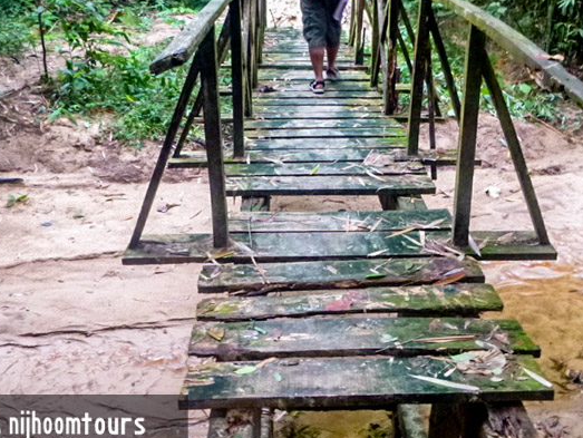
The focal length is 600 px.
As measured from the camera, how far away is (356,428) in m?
3.71

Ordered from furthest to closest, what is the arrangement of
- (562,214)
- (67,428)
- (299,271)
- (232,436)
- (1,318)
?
(562,214)
(1,318)
(67,428)
(299,271)
(232,436)

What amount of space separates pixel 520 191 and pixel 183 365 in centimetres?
380

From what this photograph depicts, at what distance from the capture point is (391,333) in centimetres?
208

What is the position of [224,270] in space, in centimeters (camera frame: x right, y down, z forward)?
(-27, 21, 250)

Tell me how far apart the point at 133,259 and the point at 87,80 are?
17.8ft

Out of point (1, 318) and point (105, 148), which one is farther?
point (105, 148)

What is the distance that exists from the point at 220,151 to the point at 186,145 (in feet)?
10.9

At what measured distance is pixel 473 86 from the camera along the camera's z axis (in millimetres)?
2337

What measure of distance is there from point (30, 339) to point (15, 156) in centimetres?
305

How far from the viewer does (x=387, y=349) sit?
1993mm

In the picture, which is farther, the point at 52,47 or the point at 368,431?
the point at 52,47

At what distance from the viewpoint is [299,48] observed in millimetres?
6811

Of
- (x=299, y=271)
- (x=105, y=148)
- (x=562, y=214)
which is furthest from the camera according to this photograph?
(x=105, y=148)

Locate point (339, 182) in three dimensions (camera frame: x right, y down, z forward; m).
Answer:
(0.26, -0.20, 3.19)

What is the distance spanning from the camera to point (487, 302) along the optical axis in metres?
2.22

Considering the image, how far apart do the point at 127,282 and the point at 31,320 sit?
728mm

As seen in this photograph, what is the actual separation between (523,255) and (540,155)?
4646 mm

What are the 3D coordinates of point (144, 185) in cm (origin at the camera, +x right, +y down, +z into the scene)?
(-147, -33, 610)

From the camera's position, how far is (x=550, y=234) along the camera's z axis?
507 cm

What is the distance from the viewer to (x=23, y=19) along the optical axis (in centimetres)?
899

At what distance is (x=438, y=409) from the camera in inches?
94.3

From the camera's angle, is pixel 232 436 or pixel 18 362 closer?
pixel 232 436
